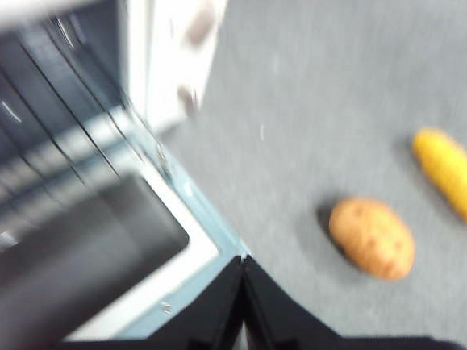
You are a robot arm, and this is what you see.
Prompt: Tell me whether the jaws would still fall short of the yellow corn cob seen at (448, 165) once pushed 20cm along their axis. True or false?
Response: True.

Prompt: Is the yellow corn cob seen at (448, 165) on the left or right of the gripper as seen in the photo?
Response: Right.

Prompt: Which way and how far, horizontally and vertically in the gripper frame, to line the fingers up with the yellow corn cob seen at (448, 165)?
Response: Right by 24.8cm and down by 5.3cm.

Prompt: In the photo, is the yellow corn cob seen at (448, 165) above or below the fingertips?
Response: Above.

